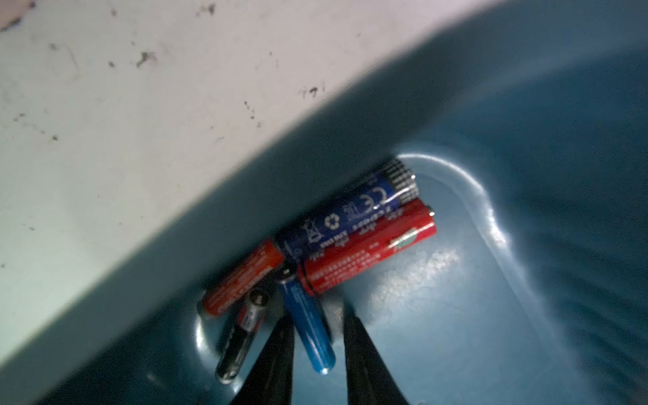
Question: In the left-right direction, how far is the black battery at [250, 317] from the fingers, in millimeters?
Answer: 27 millimeters left

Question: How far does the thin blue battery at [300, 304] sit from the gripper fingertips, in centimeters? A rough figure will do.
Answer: 2 centimeters

